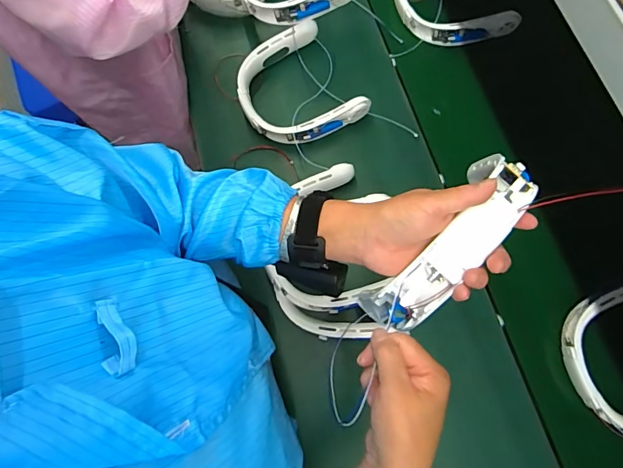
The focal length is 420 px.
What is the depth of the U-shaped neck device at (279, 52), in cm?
81.1
